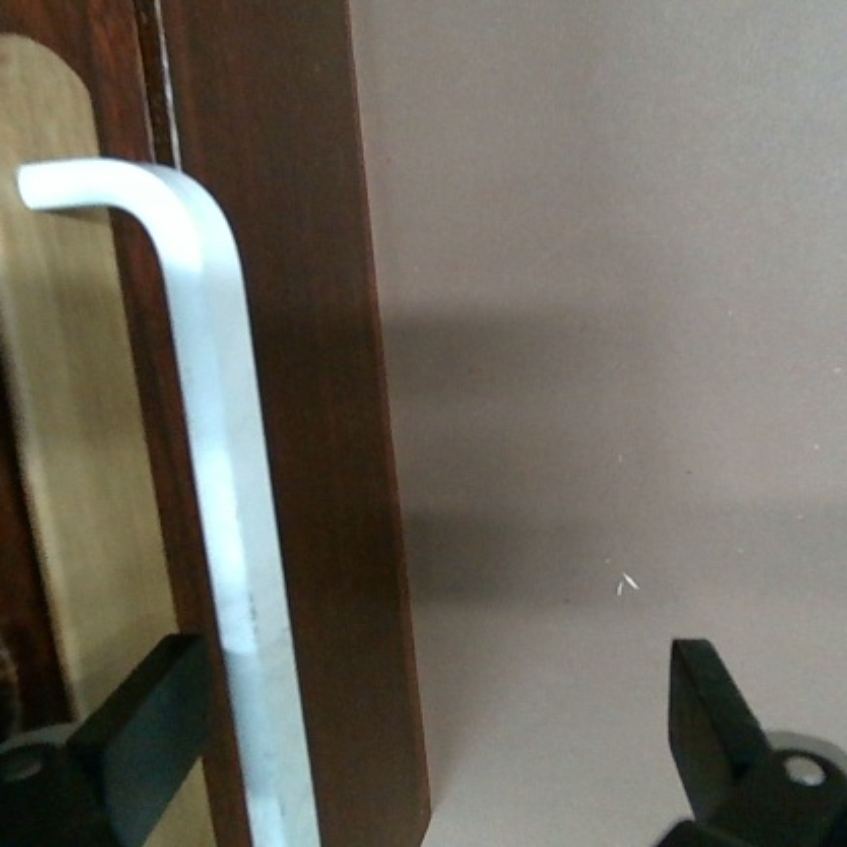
Query: Camera distance of the handle @ 228,498?
Options: 5.2 in | 2.9 in
Result: 5.2 in
Query: Depth of the pale brass-coloured backplate @ 45,399 from the viewer?
Options: 3.6 in | 5.1 in | 2.5 in
Result: 5.1 in
Query: Do we move right or left to line up with the handle @ 228,498?
Options: left | right
Result: left
Query: Teleop question: on the wrist feed, do I drive up or down to aim at the pale brass-coloured backplate @ 45,399?
Options: down | up
Result: up
Query: Left or right of the claw is the pale brass-coloured backplate @ 45,399?
Options: right | left
Result: left
